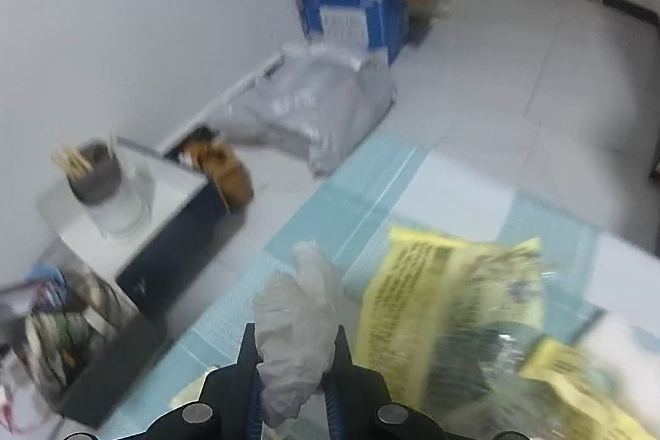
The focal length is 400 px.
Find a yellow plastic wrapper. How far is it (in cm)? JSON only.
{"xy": [436, 285], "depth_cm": 19.9}
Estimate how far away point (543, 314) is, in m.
0.197
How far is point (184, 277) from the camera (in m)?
0.802
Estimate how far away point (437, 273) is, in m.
0.207
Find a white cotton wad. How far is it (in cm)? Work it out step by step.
Pixel: (294, 311)
Endpoints: (255, 334), (336, 334)
Size in the image = 336 - 255 = 81 px
Actual size ≈ 2.1 cm
Depth = focal length × actual size / size in the image = 400 × 2.1 / 81 = 10.4 cm
